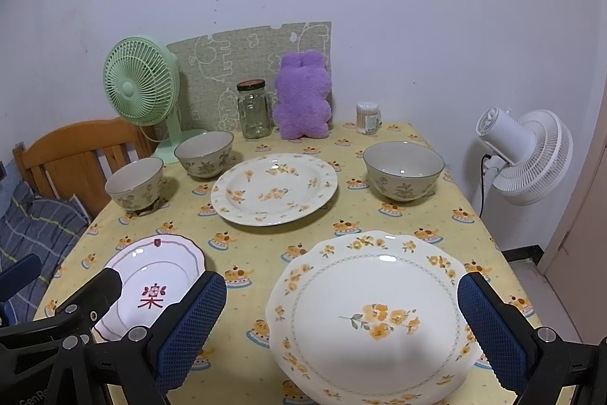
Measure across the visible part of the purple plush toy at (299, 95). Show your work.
Physical size ≈ 12.0 cm
Opposite edges: (277, 95), (327, 95)
Size in the image = 327 - 277 = 50 px
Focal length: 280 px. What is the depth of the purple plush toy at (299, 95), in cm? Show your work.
Distance from the camera = focal length * physical size / size in the image = 280 * 12.0 / 50 = 67.2 cm
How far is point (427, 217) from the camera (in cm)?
41.4
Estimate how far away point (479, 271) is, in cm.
32.0
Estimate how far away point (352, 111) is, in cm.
75.3
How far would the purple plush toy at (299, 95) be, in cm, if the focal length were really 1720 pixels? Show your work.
Distance from the camera = focal length * physical size / size in the image = 1720 * 12.0 / 50 = 412.8 cm
